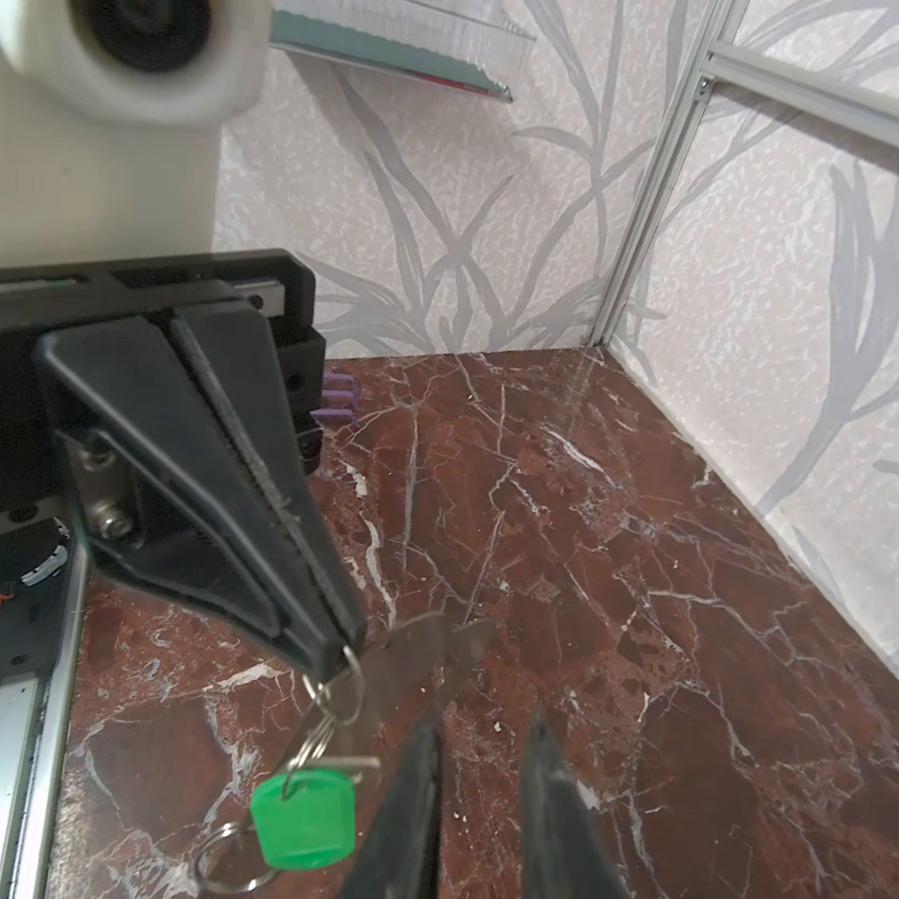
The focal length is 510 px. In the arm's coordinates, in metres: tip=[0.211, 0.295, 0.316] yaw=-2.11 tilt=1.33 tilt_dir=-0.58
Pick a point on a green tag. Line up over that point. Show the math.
Green tag: at (303, 813)
Where the gripper would land: below the image
Offset right in the image ~ -0.030 m
Offset up in the image ~ -0.005 m, ignoring height (the point only appears above the landing spot because of the viewpoint)
Image right, in the arm's axes = (cos(yaw), sin(yaw)) = (cos(-2.11), sin(-2.11)) = (-0.513, -0.858)
Image up, in the arm's axes = (-sin(yaw), cos(yaw)) = (0.858, -0.513)
Move = offset right * image right + offset up * image up = -0.030 * (-0.513, -0.858) + (-0.005) * (0.858, -0.513) = (0.011, 0.028) m
Target = tip + move = (0.211, 0.295) + (0.011, 0.028) = (0.222, 0.323) m
Length of the move = sqrt(0.011**2 + 0.028**2) = 0.030 m
Lined up to begin with (within 0.02 m)? 0.030 >= 0.02, so no
